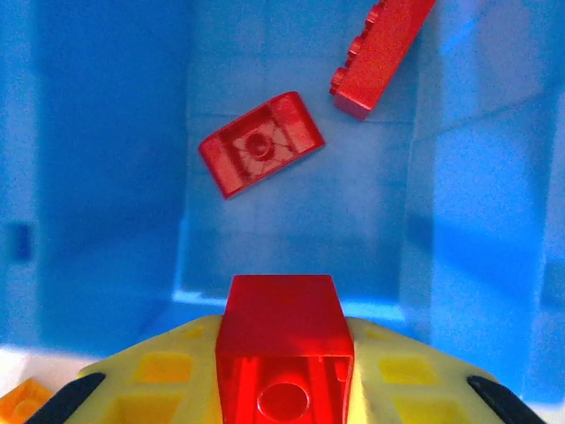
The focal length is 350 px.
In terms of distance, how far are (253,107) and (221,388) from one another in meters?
0.16

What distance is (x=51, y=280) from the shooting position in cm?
10.1

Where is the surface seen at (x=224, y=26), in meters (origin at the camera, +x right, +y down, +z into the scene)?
(-0.031, -0.103, 0.192)

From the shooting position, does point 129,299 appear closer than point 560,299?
No

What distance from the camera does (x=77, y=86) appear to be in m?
0.11

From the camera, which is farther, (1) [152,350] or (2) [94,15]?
(2) [94,15]

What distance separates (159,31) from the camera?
15.8cm

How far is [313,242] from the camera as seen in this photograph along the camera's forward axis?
0.20 meters

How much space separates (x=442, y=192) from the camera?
0.490 ft

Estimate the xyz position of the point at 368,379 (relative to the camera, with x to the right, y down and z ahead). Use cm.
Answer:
(1.6, 3.0, 6.2)

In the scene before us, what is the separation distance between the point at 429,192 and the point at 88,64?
5.81 inches

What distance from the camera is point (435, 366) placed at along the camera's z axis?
0.220 feet

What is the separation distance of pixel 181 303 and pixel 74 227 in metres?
0.10

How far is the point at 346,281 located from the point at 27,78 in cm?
16.7

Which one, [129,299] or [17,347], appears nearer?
[17,347]

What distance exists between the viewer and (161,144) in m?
0.17

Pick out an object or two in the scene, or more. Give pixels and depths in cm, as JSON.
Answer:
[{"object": "tray", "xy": [97, 132], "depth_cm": 11.8}]

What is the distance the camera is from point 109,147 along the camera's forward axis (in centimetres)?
12.6
